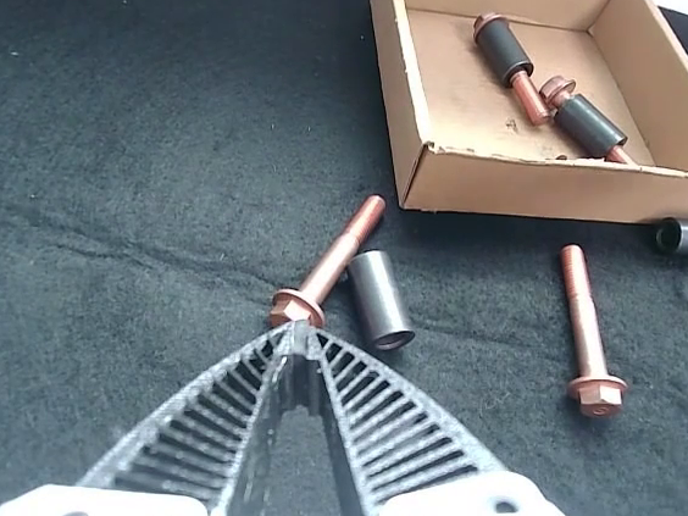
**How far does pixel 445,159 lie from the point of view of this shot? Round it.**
It's roughly 23 centimeters from the lens.

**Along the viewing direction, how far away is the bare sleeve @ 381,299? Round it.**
Roughly 21 centimeters.

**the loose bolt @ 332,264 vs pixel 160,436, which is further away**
The loose bolt @ 332,264 lies farther out.

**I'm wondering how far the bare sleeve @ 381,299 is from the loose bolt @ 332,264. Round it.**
I'd say 3 centimeters.

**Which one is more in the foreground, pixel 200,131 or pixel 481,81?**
Pixel 200,131, I think.

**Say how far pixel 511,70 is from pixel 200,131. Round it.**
19 centimeters or so.

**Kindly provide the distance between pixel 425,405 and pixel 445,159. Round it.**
approx 15 centimeters

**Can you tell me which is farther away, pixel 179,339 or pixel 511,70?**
Pixel 511,70.

